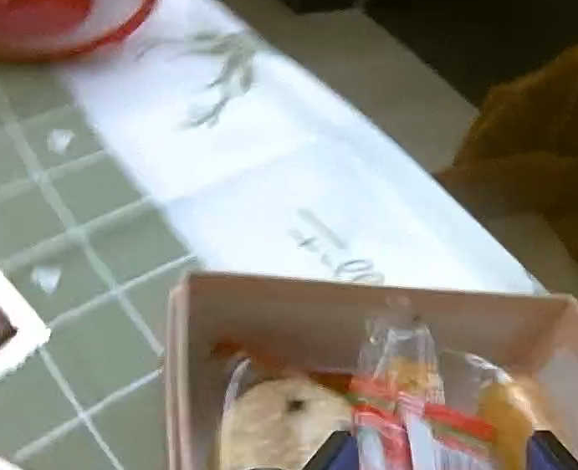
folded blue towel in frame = NO
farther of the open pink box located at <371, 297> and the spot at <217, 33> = The spot at <217, 33>
